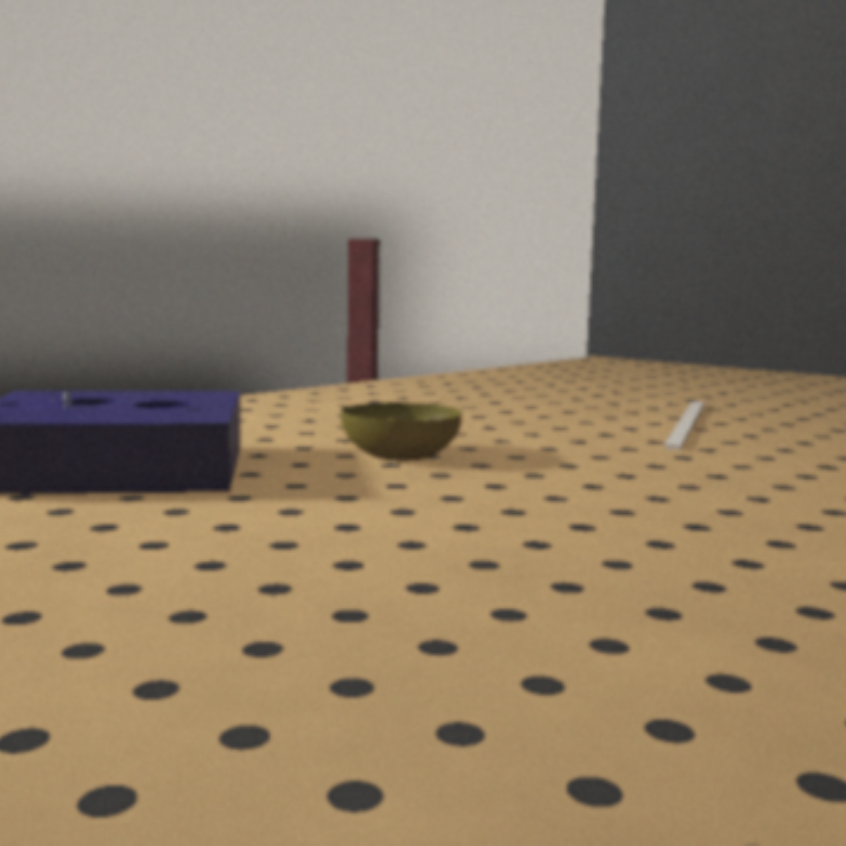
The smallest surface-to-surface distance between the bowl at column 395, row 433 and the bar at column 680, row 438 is 16.3cm.
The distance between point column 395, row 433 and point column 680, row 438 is 24.8cm.
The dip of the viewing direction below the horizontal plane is 9 degrees.
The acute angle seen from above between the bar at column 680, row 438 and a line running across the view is 70 degrees.
